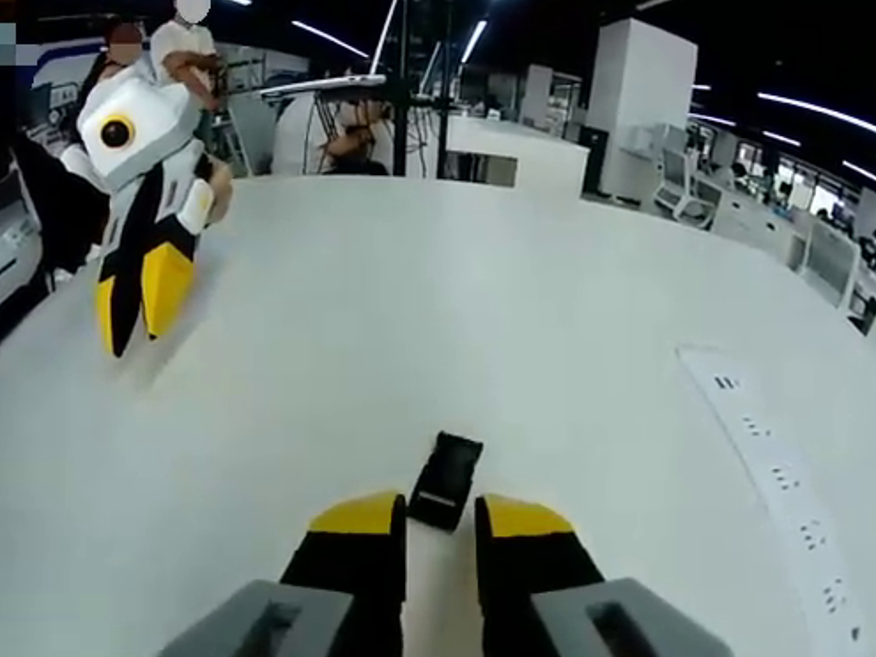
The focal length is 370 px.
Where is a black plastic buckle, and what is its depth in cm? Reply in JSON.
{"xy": [448, 482], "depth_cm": 13.5}
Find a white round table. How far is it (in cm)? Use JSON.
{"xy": [625, 319], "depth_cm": 27.6}
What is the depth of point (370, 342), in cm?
22.2
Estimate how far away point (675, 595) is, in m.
0.10
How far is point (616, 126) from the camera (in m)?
3.58
